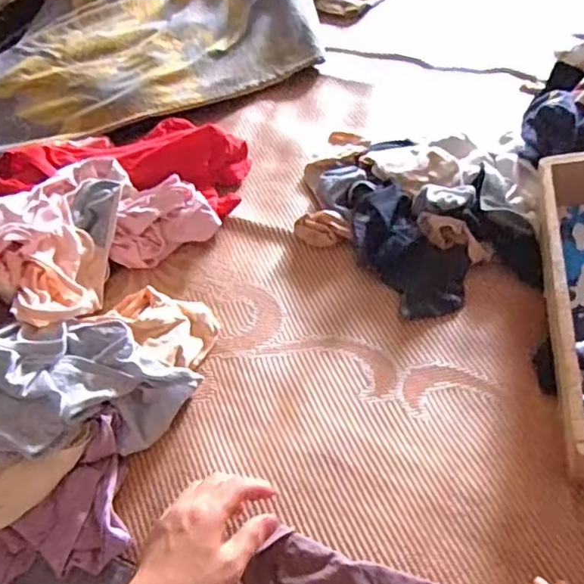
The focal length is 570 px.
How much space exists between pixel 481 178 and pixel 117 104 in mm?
563

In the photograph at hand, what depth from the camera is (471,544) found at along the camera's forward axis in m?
0.51

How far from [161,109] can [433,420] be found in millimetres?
635

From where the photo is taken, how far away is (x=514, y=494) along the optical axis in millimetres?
532

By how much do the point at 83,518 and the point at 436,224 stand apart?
50.9 cm

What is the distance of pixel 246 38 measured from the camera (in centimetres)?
102.1

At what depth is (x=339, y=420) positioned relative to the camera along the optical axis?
601 millimetres

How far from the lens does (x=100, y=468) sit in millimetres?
530

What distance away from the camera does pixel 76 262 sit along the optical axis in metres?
0.67

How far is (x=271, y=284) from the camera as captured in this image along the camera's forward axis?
0.70 meters

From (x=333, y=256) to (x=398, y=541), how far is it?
34.2 centimetres

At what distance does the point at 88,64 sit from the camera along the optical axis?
37.76 inches

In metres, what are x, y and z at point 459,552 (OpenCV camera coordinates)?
(0.148, 0.231, 0.506)

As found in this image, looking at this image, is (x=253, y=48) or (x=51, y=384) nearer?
(x=51, y=384)

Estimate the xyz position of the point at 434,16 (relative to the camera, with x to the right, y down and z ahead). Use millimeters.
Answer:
(275, -535, 1147)

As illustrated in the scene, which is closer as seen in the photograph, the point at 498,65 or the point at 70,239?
the point at 70,239

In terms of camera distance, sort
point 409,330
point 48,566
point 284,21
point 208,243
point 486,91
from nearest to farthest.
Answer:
point 48,566
point 409,330
point 208,243
point 486,91
point 284,21

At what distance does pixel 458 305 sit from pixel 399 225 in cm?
12.9

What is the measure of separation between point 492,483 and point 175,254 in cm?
44.8

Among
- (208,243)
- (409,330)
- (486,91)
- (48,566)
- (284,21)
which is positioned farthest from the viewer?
(284,21)

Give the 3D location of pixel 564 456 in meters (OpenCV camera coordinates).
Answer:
(0.259, 0.158, 0.554)

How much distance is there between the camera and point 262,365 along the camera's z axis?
631mm

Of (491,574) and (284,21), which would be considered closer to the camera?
(491,574)
